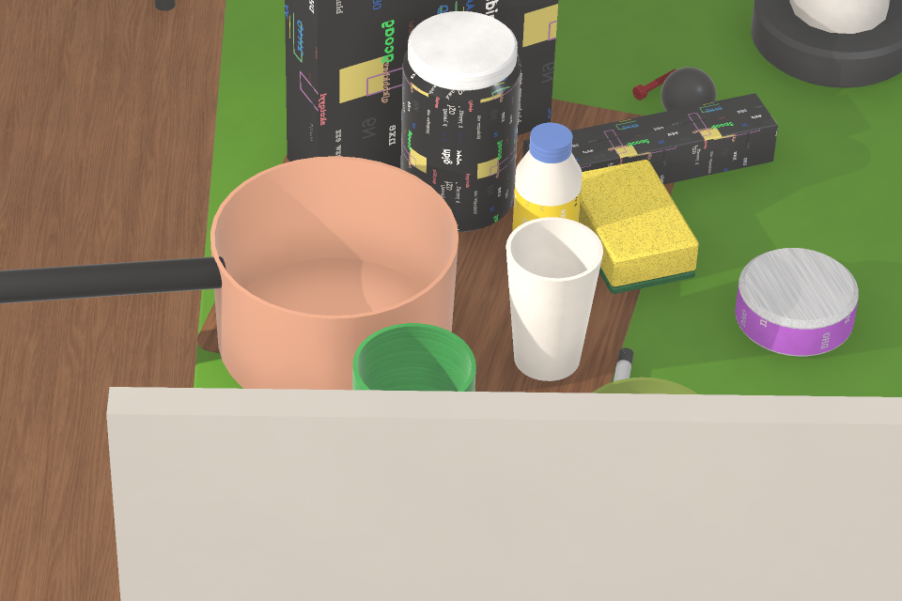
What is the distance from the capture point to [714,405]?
1.448m

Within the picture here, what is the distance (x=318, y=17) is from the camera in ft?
6.527

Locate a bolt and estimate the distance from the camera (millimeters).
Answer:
(644, 89), 2197 millimeters

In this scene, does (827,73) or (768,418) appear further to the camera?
(827,73)

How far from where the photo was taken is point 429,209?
1.976 meters

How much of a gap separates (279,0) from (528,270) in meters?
0.446

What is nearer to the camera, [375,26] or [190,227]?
[375,26]

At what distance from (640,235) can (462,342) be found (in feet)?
0.778

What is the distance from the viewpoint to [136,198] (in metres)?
3.461

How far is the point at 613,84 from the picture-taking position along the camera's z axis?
221.8cm

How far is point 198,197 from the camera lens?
11.368ft

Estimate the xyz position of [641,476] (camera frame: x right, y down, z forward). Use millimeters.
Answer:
(99, 92, 1465)

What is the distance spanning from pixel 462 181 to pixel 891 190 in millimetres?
337

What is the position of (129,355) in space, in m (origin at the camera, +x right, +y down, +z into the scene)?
(-0.372, 0.064, 3.253)

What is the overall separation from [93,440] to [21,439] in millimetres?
81

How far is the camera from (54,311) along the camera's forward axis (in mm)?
3305

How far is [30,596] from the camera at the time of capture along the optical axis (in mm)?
2975

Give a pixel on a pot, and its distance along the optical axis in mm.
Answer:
[297, 262], 2043 mm

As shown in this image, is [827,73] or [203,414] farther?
[827,73]
